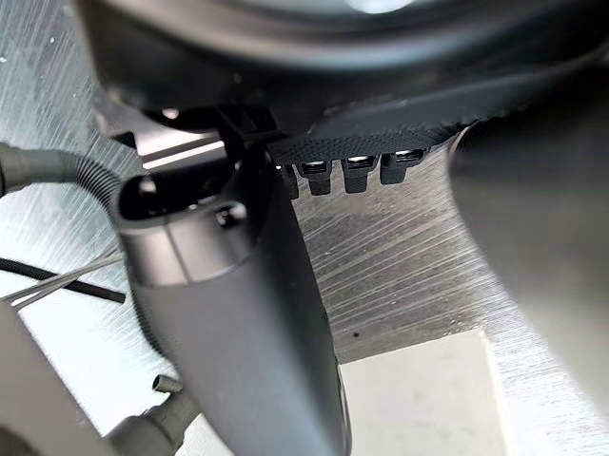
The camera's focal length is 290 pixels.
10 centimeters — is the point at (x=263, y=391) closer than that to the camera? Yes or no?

yes

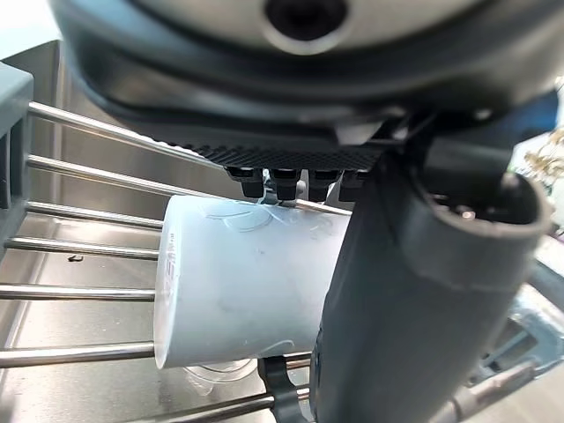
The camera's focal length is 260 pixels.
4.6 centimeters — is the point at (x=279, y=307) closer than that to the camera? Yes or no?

no

